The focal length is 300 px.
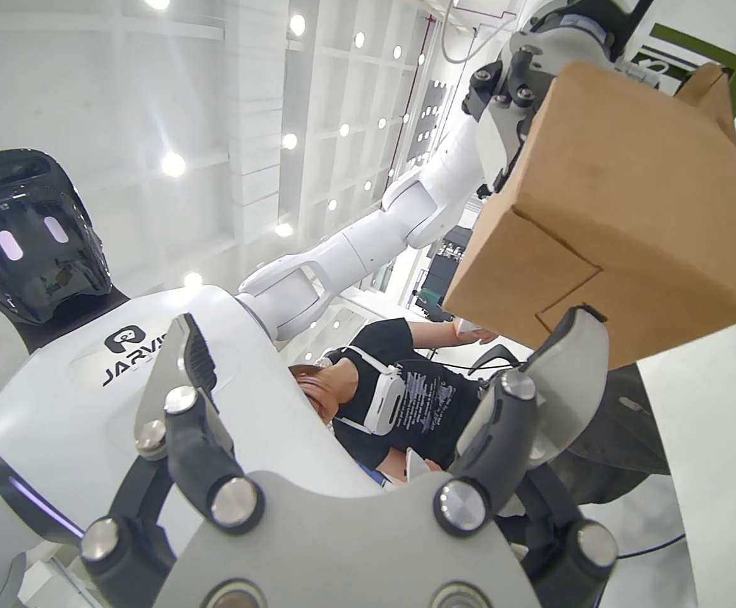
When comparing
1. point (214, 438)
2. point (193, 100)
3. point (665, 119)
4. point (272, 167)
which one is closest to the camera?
point (214, 438)

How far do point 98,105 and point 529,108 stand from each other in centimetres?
395.3

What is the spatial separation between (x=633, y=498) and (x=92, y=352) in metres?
1.430

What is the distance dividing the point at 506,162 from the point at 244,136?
4467mm

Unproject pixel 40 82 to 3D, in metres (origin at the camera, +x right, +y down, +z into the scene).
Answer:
(-2.725, -1.846, 2.132)

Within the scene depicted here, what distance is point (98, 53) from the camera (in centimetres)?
237.2

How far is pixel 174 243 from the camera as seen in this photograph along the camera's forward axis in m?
3.663

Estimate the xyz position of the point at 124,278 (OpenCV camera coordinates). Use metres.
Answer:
(-2.789, -0.279, 3.280)

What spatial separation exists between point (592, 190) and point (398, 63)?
711.7 centimetres

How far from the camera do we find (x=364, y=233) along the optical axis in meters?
0.493

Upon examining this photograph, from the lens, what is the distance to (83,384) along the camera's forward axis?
9.48 inches

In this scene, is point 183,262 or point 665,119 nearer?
point 665,119

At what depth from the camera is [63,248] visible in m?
0.350

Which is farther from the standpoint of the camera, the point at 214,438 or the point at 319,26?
the point at 319,26

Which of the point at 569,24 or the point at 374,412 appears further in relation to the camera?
the point at 374,412

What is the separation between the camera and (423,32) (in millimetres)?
5785

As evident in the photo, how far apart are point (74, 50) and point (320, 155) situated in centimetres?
322.0

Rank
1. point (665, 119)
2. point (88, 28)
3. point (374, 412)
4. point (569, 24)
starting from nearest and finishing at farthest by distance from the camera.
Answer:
point (665, 119) < point (569, 24) < point (374, 412) < point (88, 28)

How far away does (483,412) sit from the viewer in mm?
83

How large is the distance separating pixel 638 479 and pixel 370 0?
6478 millimetres

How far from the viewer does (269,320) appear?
0.451m

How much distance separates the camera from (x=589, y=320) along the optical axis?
84mm

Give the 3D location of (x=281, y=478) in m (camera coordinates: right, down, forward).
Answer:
(-0.019, 0.037, 0.063)
